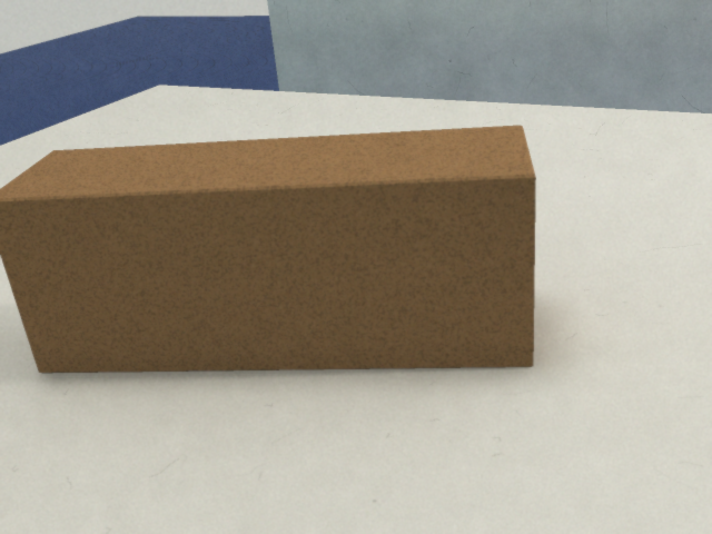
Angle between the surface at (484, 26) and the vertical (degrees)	0°
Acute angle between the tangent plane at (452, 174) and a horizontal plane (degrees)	2°
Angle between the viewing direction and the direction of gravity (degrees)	63°
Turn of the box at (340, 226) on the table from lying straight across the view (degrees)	6°
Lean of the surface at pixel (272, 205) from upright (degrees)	0°
